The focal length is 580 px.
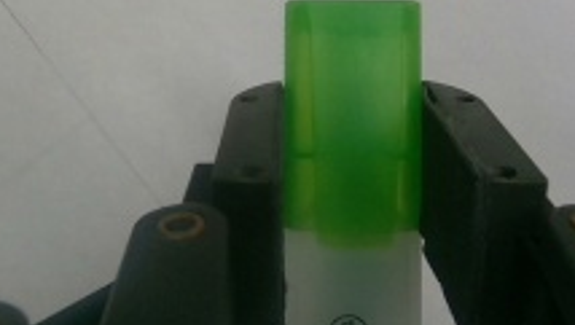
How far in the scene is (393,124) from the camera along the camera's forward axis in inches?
3.51

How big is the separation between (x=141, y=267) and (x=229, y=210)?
0.014 metres

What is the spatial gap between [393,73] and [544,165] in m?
0.112

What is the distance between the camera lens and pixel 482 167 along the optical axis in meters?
0.075

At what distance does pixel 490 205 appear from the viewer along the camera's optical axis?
73 millimetres

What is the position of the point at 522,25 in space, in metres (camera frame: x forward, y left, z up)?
(0.188, -0.078, 0.045)

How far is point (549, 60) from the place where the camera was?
0.609ft

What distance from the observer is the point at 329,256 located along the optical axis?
91mm

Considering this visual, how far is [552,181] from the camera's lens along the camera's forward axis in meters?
0.179

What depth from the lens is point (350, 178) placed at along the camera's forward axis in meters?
0.090

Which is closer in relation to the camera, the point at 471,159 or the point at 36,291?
the point at 471,159

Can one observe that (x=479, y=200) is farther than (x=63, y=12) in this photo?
No

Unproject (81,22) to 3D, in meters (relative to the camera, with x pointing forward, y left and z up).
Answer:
(0.193, 0.069, 0.047)

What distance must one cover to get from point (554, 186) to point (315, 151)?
0.118 meters

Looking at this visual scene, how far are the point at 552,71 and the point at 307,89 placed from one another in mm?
128

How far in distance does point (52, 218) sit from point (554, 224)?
0.152 m

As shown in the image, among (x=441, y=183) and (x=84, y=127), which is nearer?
(x=441, y=183)

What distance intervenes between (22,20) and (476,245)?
0.571 ft

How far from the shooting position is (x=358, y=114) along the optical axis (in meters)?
0.088

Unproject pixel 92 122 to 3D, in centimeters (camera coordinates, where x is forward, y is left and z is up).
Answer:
(18.6, 6.2, 1.3)

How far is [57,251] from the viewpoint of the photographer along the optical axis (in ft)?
0.588
